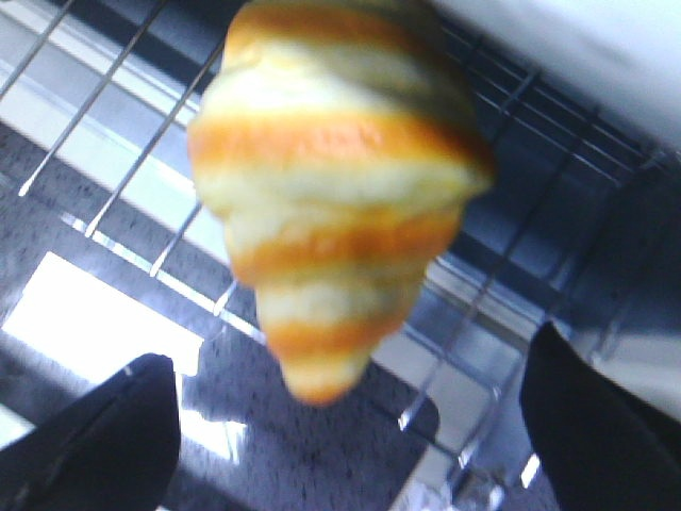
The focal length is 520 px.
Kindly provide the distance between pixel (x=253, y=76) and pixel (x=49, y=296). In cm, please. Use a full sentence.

The vector from pixel (x=253, y=76) to pixel (x=49, y=296) has a length of 15.7 cm.

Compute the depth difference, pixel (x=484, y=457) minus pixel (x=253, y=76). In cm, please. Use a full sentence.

The range offset of pixel (x=484, y=457) beyond pixel (x=253, y=76) is 7.9 cm.

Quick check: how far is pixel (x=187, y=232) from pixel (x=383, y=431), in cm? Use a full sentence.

distance from pixel (x=187, y=232) to pixel (x=383, y=431) is roughly 11.5 cm

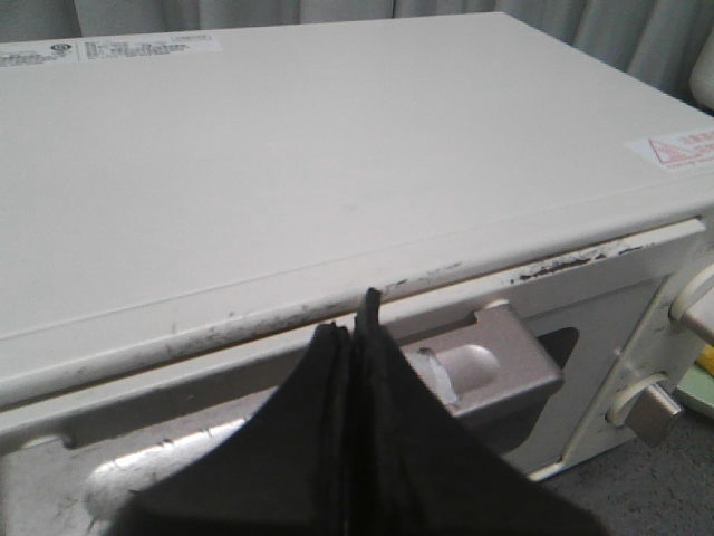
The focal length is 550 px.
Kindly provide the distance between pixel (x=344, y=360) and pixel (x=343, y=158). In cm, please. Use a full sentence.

The vector from pixel (x=344, y=360) to pixel (x=343, y=158) has a length of 9.3 cm.

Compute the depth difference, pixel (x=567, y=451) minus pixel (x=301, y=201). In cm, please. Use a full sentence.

The range offset of pixel (x=567, y=451) beyond pixel (x=301, y=201) is 11.9 cm.

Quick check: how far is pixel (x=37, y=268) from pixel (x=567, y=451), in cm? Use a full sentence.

distance from pixel (x=37, y=268) to pixel (x=567, y=451) is roughly 25.7 cm

